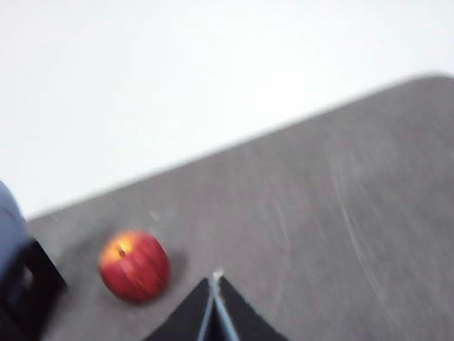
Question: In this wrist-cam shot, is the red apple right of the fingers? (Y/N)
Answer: N.

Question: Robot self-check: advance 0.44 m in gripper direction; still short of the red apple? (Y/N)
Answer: N.

